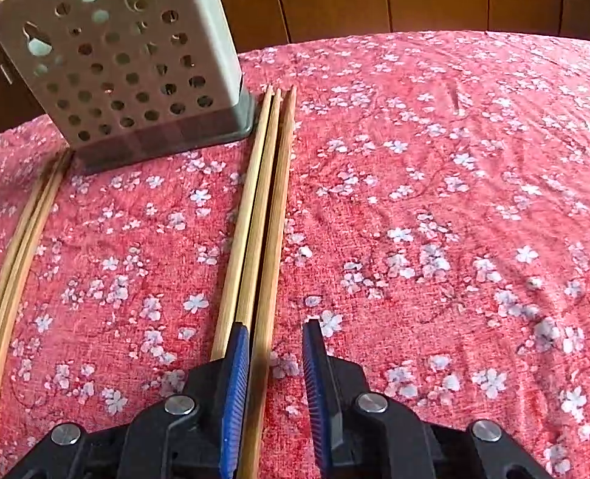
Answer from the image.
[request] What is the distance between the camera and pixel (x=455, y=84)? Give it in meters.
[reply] Depth: 0.232 m.
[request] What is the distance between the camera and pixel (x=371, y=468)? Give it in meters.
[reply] Depth: 0.066 m.
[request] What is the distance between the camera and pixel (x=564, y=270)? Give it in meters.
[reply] Depth: 0.133 m.
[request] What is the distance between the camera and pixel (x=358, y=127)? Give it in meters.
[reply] Depth: 0.215 m.
